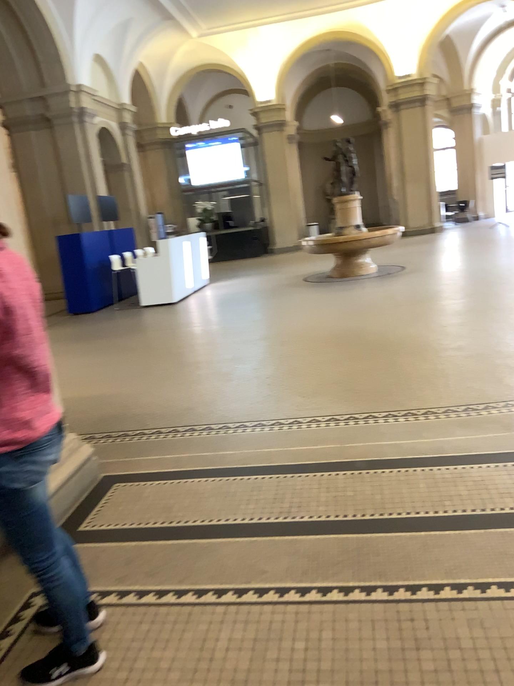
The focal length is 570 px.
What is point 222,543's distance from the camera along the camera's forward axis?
2506 millimetres

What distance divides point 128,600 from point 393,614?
1.01 meters

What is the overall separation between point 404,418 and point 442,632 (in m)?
1.91

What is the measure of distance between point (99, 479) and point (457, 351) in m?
3.07

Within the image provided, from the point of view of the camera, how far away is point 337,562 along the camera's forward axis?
2.25m

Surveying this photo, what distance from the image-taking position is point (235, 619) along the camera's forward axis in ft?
6.70

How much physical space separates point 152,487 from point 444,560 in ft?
5.32

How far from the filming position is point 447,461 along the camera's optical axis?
9.87 ft

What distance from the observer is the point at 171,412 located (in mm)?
4355

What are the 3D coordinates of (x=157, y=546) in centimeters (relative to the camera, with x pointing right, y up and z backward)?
(-45, -92, -255)

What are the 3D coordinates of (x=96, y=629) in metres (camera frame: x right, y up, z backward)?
(-0.59, -1.06, -2.09)

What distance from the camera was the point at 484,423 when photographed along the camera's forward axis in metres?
3.38

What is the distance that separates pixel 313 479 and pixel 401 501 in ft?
1.68

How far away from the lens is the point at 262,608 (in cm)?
207

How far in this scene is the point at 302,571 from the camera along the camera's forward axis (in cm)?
224

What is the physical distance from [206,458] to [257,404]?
922mm

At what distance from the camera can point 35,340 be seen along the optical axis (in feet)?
5.36

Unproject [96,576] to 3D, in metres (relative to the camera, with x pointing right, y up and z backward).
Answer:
(-0.68, -0.99, -2.40)

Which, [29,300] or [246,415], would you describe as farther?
[246,415]
